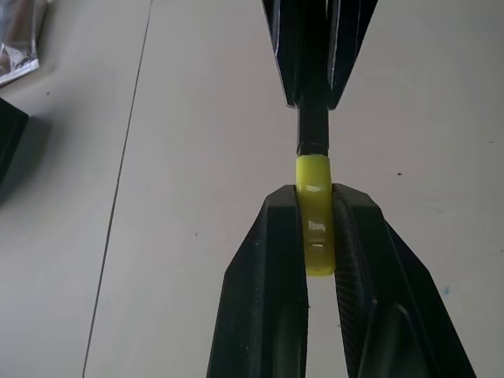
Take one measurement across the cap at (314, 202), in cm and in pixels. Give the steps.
Actual size ≈ 3.4 cm
Endpoints: (312, 155), (318, 276)
Size in the image = √((318 - 312)² + (276 - 155)²) = 121 px
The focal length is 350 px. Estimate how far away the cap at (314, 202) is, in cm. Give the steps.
Depth = focal length × actual size / size in the image = 350 × 3.4 / 121 = 9.8 cm
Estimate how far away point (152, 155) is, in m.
0.274
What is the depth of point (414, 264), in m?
0.067
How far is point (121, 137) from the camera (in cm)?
29.8
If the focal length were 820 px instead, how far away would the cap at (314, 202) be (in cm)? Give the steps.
Depth = focal length × actual size / size in the image = 820 × 3.4 / 121 = 23.0 cm
